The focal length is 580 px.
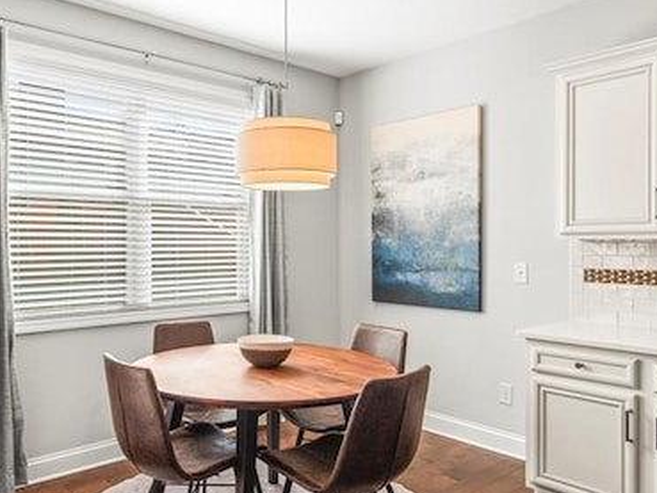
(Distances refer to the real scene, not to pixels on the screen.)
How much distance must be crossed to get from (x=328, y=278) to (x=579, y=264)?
76.4 inches

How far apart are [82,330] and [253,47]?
2.22m

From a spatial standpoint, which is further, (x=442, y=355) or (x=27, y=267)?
(x=442, y=355)

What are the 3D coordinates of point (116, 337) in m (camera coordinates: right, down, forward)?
(-1.28, 0.55, 3.41)

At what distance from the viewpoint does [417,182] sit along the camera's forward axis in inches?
165

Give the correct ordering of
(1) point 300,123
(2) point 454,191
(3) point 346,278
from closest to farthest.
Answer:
(1) point 300,123
(2) point 454,191
(3) point 346,278

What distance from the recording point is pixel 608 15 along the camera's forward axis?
3.30 metres

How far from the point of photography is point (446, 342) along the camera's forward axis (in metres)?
4.05

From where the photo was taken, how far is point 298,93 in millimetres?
4475

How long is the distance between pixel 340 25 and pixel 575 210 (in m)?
1.78

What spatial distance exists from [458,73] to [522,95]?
503 mm

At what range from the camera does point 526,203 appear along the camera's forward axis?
364cm

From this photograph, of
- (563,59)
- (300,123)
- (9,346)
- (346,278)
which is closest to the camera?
(300,123)

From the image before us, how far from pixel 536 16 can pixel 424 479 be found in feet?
9.05

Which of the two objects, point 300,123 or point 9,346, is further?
point 9,346

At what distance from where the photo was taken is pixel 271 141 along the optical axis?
2.31 metres

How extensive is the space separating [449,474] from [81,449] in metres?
2.11

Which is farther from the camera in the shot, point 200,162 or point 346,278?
point 346,278

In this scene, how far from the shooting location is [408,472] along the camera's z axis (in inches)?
131

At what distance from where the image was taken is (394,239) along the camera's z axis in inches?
170

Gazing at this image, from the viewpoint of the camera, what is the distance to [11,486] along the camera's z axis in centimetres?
280

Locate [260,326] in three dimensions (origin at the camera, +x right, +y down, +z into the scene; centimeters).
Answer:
(-48, 56, 403)

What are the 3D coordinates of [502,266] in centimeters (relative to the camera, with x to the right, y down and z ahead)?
(108, 13, 375)
